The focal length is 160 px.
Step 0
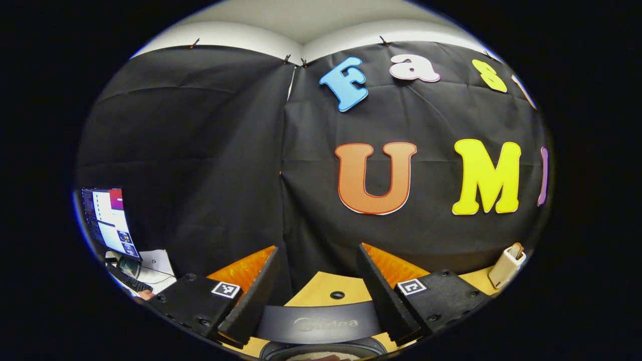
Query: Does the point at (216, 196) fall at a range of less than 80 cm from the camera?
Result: yes
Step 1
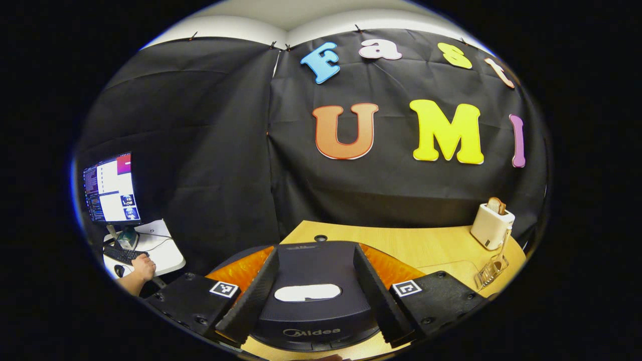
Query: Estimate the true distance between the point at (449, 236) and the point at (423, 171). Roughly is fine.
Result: 33 cm
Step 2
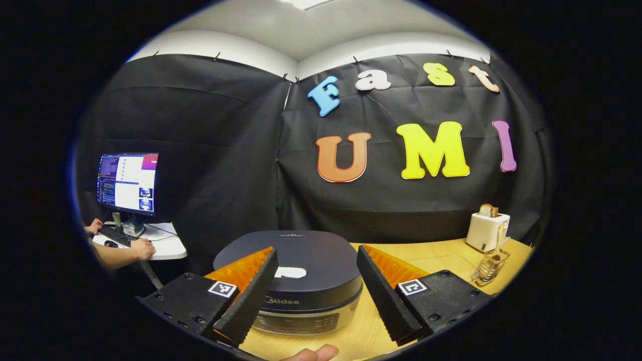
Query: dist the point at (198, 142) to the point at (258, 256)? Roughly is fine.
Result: 89 cm
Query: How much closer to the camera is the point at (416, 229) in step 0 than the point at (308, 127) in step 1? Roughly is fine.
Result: 29 cm
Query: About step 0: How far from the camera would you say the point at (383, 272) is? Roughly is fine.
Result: 9 cm
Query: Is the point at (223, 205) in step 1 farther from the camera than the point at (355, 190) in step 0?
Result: yes
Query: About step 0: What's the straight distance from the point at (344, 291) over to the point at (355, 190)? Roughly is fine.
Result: 46 cm
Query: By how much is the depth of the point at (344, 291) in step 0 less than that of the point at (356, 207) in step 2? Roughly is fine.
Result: 26 cm
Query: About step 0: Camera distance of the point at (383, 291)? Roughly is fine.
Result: 7 cm
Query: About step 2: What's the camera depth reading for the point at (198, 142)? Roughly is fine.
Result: 67 cm
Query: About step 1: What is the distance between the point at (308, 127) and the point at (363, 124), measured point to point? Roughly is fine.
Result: 27 cm
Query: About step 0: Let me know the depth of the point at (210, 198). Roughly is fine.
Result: 57 cm
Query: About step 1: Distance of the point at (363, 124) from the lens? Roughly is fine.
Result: 63 cm
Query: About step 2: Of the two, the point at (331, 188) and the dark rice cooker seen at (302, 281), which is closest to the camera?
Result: the dark rice cooker seen at (302, 281)
